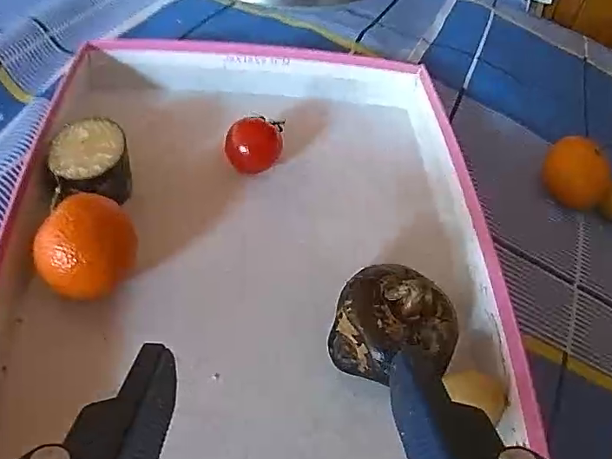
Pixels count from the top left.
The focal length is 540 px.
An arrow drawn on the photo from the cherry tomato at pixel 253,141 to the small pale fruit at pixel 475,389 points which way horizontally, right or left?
Right

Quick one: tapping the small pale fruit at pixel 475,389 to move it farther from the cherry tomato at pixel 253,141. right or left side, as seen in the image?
Left

